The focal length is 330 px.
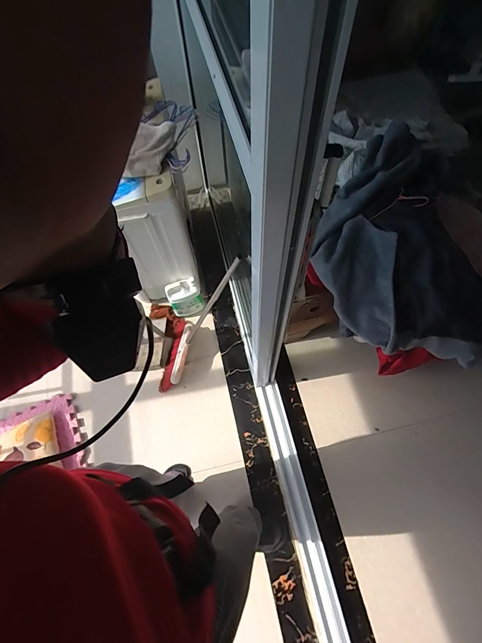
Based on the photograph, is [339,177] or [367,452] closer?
[339,177]

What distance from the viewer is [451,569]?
4.070 ft

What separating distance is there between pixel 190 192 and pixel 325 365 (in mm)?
1296

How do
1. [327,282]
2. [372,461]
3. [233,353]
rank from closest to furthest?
[327,282], [372,461], [233,353]

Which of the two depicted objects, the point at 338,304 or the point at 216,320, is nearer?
the point at 338,304

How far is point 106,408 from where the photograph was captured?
5.139 feet

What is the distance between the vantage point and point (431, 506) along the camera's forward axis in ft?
4.33

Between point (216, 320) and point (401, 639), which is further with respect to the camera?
point (216, 320)

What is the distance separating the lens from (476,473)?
1388 millimetres

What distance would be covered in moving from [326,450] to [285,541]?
37.6 centimetres

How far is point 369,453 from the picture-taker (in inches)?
55.45

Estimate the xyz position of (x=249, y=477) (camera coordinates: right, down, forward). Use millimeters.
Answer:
(35, 647, 1379)

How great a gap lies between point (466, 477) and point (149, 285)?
1593 millimetres

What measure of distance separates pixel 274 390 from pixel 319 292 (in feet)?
1.76

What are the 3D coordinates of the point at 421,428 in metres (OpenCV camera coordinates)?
(0.773, 0.458, 1.430)

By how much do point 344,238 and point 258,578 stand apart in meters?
1.26

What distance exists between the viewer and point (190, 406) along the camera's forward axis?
5.086 ft

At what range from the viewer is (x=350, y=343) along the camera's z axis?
1.56 metres

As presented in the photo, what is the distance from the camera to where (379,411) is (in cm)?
146.3

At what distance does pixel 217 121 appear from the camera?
1.46 meters

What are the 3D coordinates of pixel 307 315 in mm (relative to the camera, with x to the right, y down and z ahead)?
(265, -25, 1329)

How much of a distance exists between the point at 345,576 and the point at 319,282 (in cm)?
109.7

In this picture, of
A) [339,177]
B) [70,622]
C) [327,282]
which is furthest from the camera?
[339,177]
